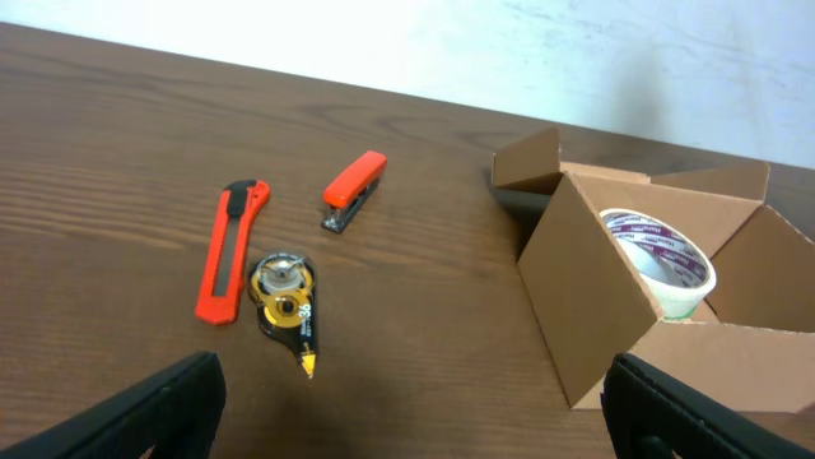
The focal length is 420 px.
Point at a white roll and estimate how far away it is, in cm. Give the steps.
Location: (671, 263)
Endpoints: (638, 213), (697, 304)
Apparent span = √((697 - 638)² + (304 - 213)²) = 108 px
Actual span ≈ 8.2 cm
Distance = focal length · actual span / apparent span = 420 · 8.2 / 108 = 31.9 cm
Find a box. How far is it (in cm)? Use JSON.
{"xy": [736, 351], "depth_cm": 23.8}
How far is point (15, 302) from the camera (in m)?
0.245
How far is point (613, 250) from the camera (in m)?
0.245
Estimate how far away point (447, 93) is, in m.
0.608
